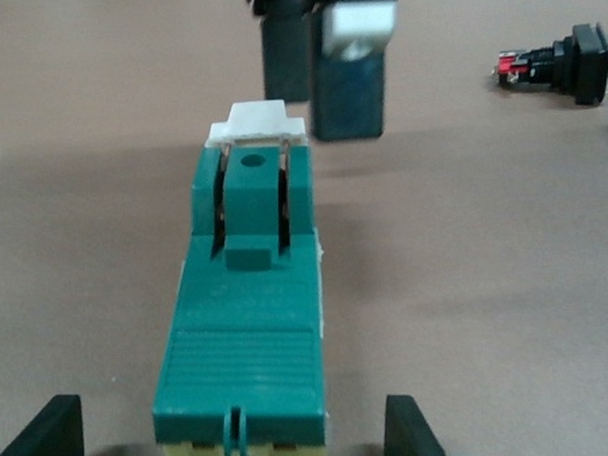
<question>How far is the point at x=130, y=76 from me, looking through this camera?</question>
<answer>14.7 inches</answer>
<question>Tell me how far it is between the point at x=441, y=331 and the point at x=95, y=128.</question>
<answer>9.2 inches</answer>
<question>Please give distance of the point at x=326, y=262 from the point at x=72, y=205.</question>
<answer>5.0 inches</answer>
<question>Could you estimate how far the point at x=458, y=88 is from the camera?</question>
<answer>13.7 inches</answer>
<question>Give me the range from the camera to the point at x=326, y=262.</question>
<answer>8.5 inches</answer>
